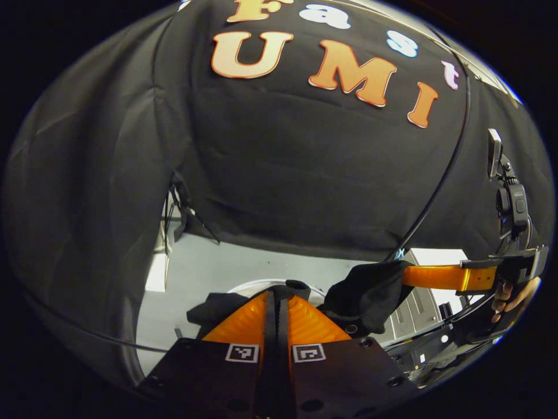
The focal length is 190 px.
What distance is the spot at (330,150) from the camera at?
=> 71.5 cm
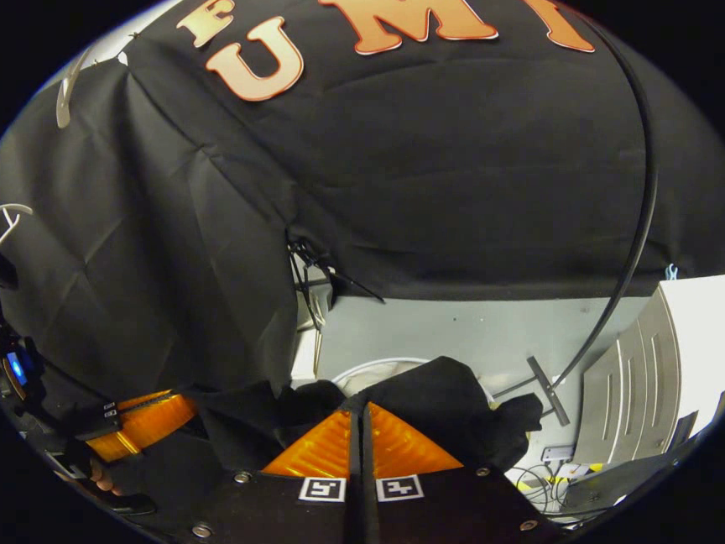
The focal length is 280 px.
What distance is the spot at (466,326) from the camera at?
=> 105.9 cm
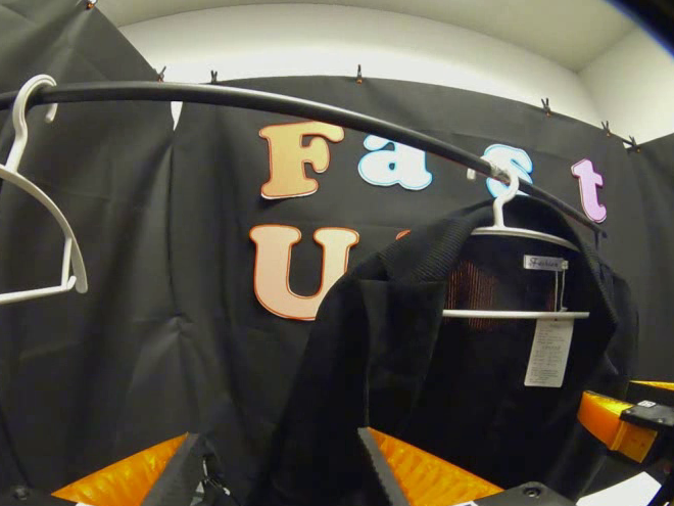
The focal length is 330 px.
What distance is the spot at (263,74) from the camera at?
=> 113.2 cm
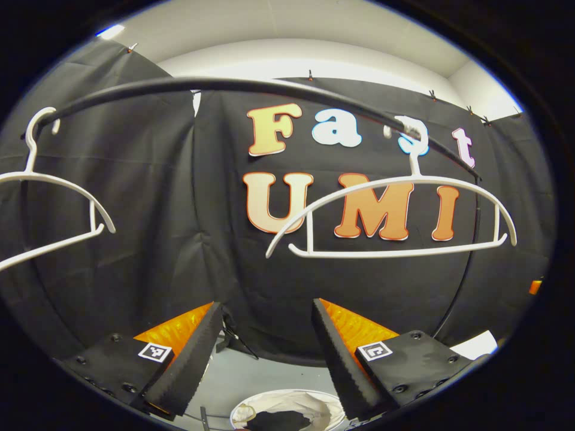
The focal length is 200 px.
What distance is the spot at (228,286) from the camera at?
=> 92.5 cm
